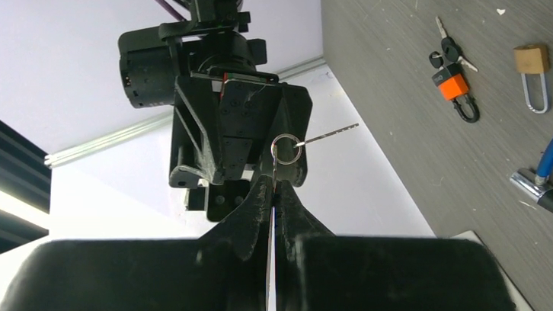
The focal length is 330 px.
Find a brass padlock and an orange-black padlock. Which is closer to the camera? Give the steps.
Brass padlock: pixel (531, 54), depth ≈ 31.7 cm
Orange-black padlock: pixel (448, 79), depth ≈ 44.2 cm
Depths: 31.7 < 44.2
Closer to the camera: brass padlock
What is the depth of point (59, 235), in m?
0.935
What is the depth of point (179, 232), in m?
0.878
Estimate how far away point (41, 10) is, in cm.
70.2
